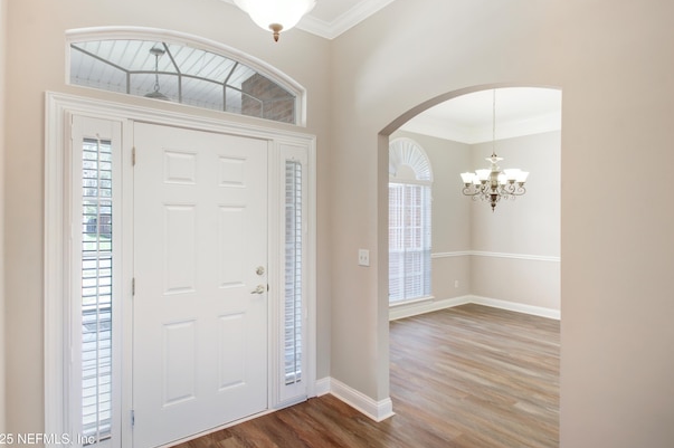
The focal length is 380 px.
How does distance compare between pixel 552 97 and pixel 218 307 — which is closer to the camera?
pixel 218 307

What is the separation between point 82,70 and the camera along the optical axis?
2.21 metres

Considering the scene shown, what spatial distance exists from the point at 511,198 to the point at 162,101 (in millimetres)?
5396

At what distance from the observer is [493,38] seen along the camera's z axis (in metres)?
2.14

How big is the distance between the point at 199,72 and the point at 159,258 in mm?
1329

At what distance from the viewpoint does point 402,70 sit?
267cm

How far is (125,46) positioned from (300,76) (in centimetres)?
125

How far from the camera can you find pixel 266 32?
285 centimetres

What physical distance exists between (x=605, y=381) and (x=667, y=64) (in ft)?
4.58

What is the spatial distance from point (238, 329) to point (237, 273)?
16.2 inches

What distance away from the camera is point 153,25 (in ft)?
7.83

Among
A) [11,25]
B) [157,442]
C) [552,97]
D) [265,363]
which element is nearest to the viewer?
[11,25]

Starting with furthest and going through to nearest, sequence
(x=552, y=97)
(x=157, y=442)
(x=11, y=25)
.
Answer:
(x=552, y=97) > (x=157, y=442) > (x=11, y=25)

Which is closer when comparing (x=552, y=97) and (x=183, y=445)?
(x=183, y=445)

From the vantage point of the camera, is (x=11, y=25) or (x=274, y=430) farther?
(x=274, y=430)

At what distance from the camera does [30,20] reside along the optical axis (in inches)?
79.1

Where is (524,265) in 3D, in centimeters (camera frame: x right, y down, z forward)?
(293, 65, 593)

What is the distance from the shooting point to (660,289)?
1.60 m

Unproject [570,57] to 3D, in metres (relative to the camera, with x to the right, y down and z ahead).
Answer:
(1.13, -0.81, 1.84)

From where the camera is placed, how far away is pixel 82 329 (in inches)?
84.8

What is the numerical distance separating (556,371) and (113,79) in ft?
14.6

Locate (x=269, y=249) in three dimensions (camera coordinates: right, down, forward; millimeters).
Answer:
(-515, 197, 2872)

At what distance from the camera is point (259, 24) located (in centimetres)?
182
